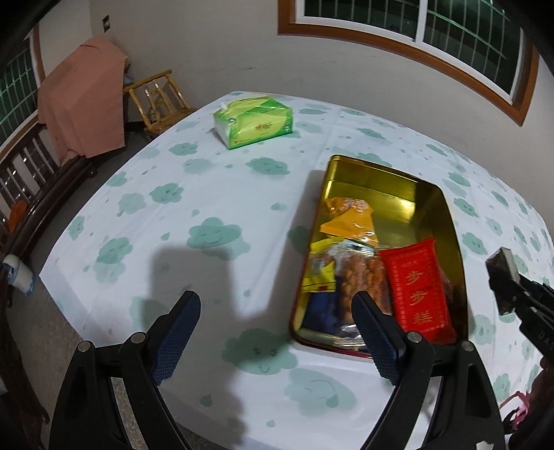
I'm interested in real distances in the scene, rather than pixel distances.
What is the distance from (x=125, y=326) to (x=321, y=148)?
1.329ft

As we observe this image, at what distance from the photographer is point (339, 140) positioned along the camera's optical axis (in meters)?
0.383

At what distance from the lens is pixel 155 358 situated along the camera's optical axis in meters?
0.061

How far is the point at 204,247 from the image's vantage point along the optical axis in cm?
24.0

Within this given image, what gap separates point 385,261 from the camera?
0.186m

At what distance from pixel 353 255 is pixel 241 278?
11.6cm

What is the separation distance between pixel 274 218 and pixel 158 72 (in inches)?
74.05

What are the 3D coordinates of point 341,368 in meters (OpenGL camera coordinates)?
(0.060, -0.123, -0.162)

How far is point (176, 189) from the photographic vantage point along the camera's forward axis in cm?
30.0

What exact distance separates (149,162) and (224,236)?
0.260 meters

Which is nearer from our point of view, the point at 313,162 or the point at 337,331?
the point at 337,331

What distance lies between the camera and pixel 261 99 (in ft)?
1.143

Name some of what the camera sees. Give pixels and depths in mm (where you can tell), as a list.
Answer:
- yellow packet [319, 273]: 173 mm
- gold tin [377, 170]: 260 mm
- orange packet [350, 218]: 226 mm
- pink cloth [83, 100]
- red packet [416, 287]: 159 mm
- green tissue pack [255, 121]: 342 mm

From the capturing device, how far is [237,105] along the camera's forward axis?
33.7cm

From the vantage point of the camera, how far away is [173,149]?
37.4 cm

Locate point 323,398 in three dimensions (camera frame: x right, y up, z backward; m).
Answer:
(0.042, -0.145, -0.146)

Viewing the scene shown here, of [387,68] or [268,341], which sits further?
[387,68]

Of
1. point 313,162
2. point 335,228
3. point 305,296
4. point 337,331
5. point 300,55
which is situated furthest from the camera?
point 300,55
